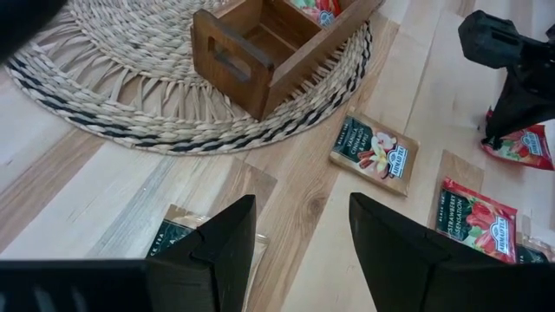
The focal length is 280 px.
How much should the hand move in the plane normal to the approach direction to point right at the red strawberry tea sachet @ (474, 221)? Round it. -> Right 16 centimeters, then down 8 centimeters.
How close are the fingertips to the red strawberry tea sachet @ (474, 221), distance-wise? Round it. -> 22 centimeters.
